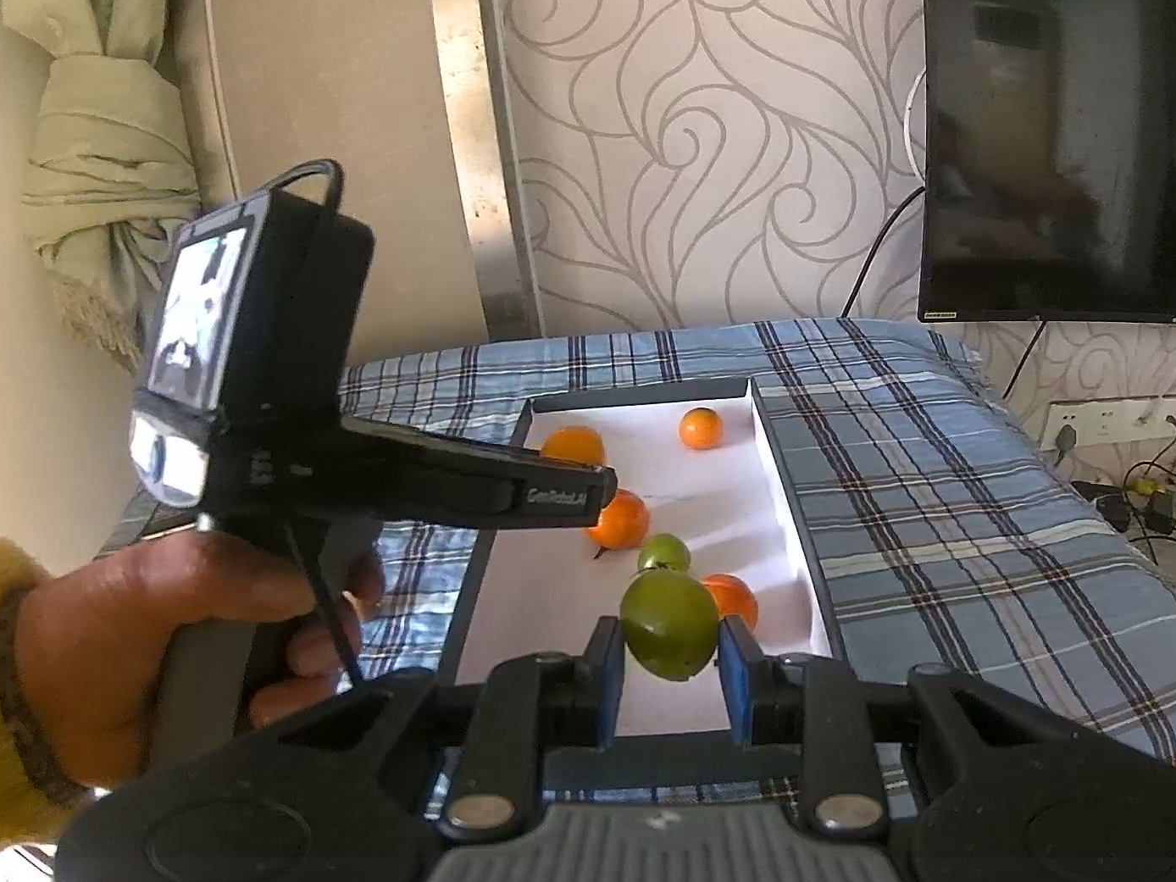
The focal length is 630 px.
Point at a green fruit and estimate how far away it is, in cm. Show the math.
Position in the image: (668, 612)
Opposite edges: (643, 666), (695, 579)
Span in the image = √((695 - 643)² + (666 - 579)²) = 101 px
Actual span ≈ 2.4 cm
Distance from the camera = focal length × actual span / span in the image = 630 × 2.4 / 101 = 15.0 cm
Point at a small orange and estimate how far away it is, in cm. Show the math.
Position in the image: (621, 527)
Opposite edges: (605, 548), (642, 499)
Span in the image = √((642 - 605)² + (548 - 499)²) = 61 px
Actual span ≈ 3.5 cm
Distance from the camera = focal length × actual span / span in the image = 630 × 3.5 / 61 = 36.1 cm
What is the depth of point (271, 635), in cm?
15.0
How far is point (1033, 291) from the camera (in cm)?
65.8
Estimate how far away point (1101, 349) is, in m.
0.789
